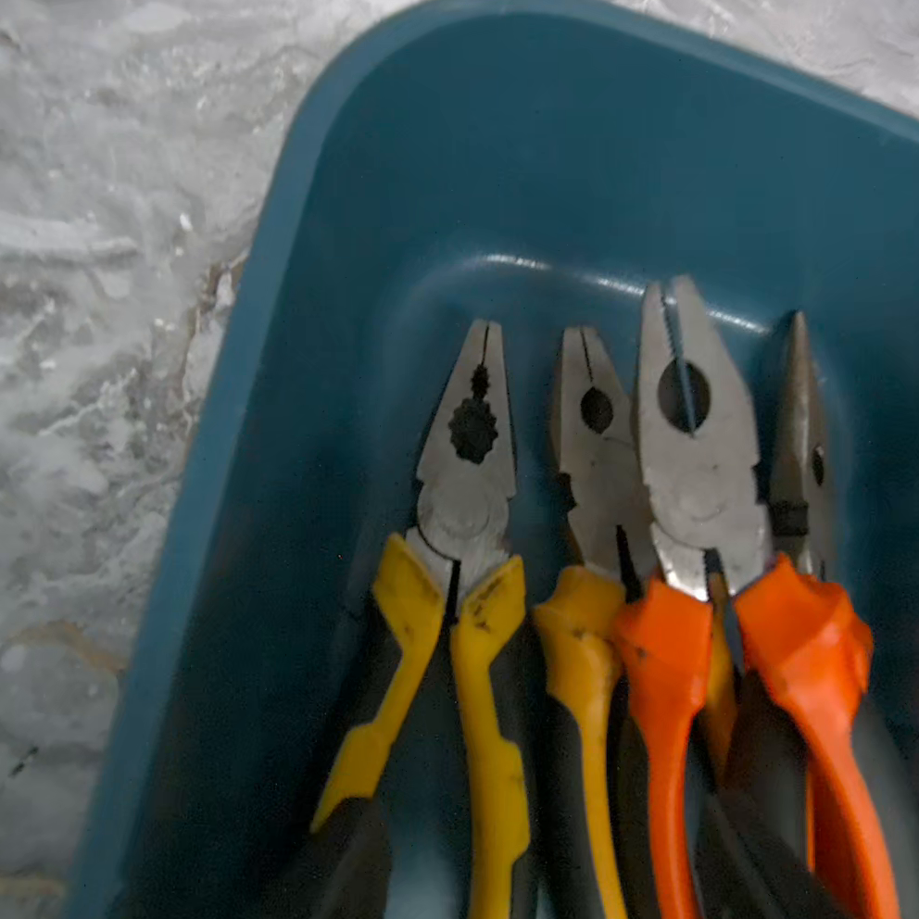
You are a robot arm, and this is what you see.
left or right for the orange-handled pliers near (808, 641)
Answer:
right
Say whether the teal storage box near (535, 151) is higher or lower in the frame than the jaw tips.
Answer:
higher
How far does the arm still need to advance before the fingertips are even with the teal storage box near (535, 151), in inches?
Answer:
about 3.7 inches
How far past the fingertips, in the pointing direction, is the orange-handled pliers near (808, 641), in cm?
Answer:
about 2.5 centimeters
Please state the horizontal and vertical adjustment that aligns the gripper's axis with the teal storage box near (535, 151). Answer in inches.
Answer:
left 0.1 inches / up 3.4 inches
